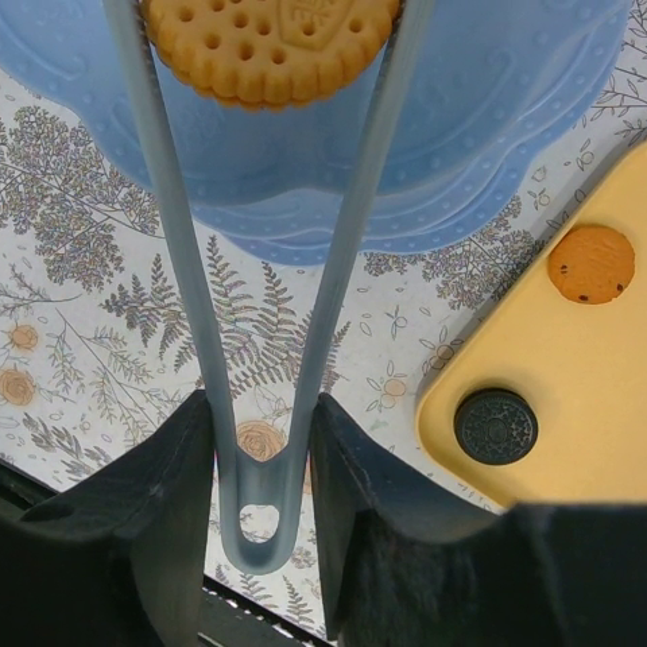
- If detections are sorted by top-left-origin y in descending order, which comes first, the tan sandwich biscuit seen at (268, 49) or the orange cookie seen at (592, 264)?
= the orange cookie
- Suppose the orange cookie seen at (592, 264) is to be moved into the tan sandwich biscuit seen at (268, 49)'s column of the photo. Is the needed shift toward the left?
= yes
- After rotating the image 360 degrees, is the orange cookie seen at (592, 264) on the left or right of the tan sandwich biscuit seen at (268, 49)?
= right
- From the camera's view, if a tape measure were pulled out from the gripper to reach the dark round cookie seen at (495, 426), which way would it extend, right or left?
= right
